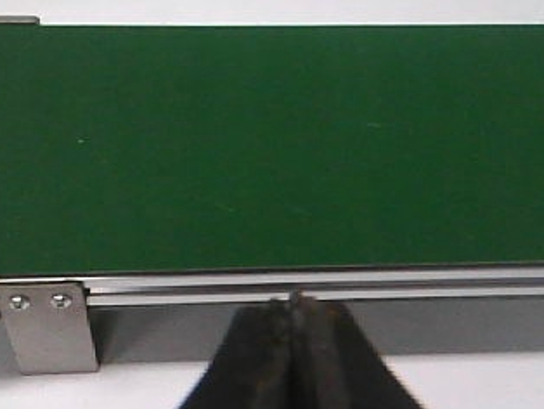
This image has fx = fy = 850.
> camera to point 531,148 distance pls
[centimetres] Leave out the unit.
38.0
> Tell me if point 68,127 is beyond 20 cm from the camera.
Yes.
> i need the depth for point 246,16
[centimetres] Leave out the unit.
53.7
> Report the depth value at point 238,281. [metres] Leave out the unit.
0.333
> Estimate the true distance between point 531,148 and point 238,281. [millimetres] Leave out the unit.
149
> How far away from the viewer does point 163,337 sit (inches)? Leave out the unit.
15.5
